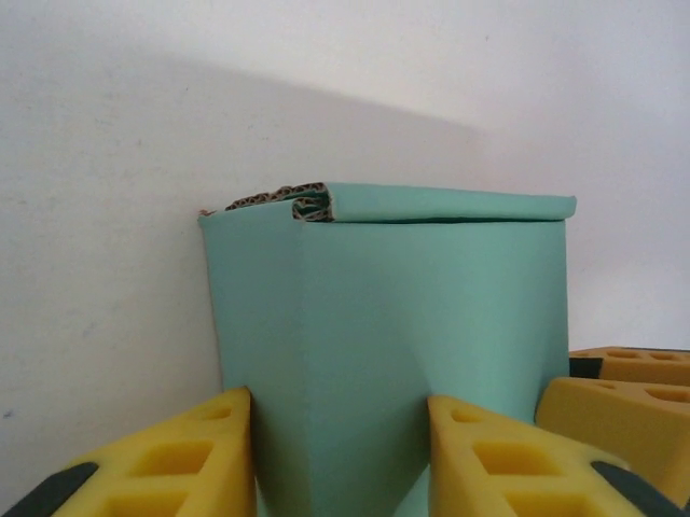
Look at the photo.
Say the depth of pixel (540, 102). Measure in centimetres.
approx. 21.0 cm
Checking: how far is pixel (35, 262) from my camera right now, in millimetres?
approx. 79 mm
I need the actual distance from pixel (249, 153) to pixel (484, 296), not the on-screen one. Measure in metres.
approx. 0.069 m
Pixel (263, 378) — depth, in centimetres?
approx. 8.2 cm
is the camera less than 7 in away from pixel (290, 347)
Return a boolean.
true
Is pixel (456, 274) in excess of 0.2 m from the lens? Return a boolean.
false
